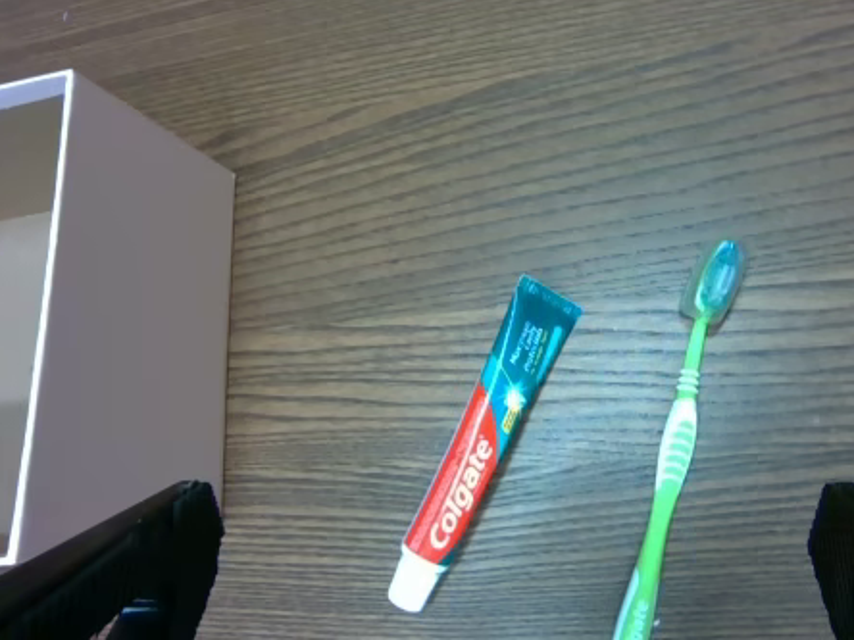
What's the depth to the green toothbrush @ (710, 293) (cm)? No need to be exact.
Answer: 25 cm or so.
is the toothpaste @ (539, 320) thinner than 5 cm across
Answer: Yes
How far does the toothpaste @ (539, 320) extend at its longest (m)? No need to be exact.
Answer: 0.14 m end to end.
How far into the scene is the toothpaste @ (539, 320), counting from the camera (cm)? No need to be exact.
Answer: 27 cm or so.
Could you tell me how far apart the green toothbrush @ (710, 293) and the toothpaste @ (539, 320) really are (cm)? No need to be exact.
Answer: It's about 7 cm.
